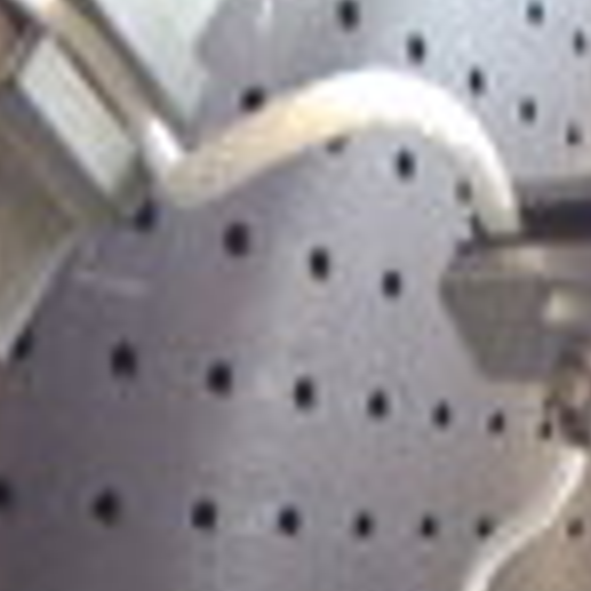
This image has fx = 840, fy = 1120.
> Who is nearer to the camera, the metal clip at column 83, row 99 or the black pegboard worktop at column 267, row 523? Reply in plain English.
The metal clip is the nearer one.
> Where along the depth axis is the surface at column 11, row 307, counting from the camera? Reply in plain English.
16.2 centimeters, roughly.
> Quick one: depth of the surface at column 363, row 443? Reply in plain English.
Roughly 22.1 centimeters from the viewpoint.
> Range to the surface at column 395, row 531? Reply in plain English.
Around 22.9 centimeters.
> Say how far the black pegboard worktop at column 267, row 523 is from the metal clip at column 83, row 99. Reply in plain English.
Close to 9.6 centimeters.
